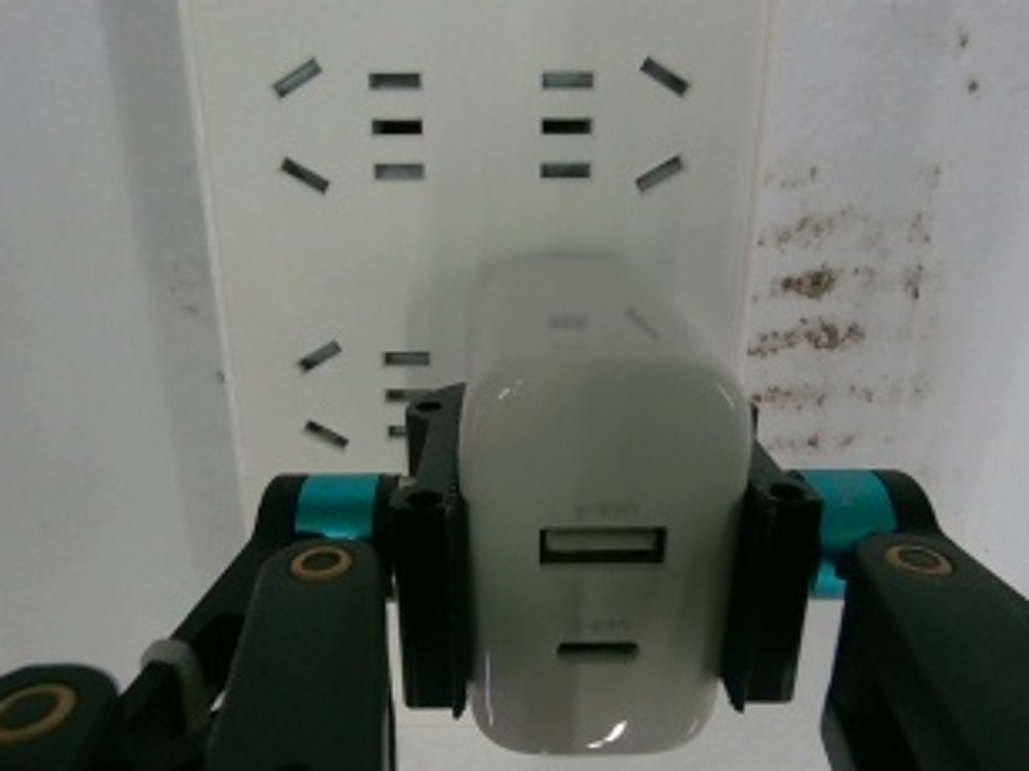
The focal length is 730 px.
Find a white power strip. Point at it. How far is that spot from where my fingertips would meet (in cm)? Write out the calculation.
Where the fingertips would meet: pixel (556, 444), depth: about 11.2 cm
White power strip: pixel (444, 139), depth: about 10.9 cm
Ahead = object depth - fingertip depth = 10.9 - 11.2 = -0.3 cm
Right of the fingertips: about -1.7 cm
Down from the fingertips: about -4.6 cm
Distance = sqrt(ahead^2 + right^2 + down^2) = sqrt((-0.3)^2 + (-1.7)^2 + (-4.6)^2) = 4.9 cm
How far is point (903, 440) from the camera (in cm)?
15.5
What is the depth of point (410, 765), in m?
0.182
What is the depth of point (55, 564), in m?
0.164
